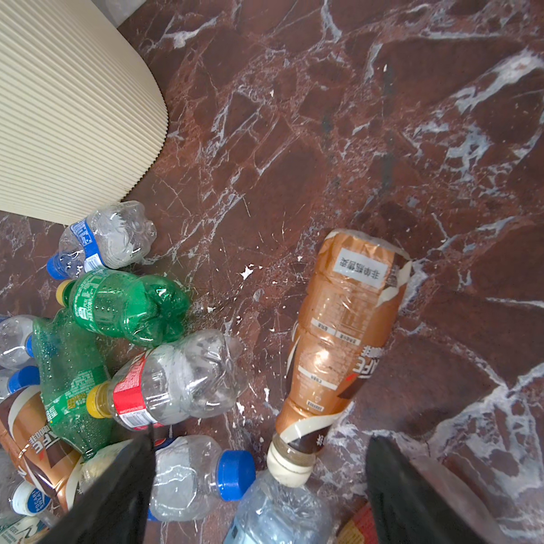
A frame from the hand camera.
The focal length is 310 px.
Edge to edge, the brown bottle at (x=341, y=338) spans 2.0in.
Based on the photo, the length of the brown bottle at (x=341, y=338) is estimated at 6.5in.
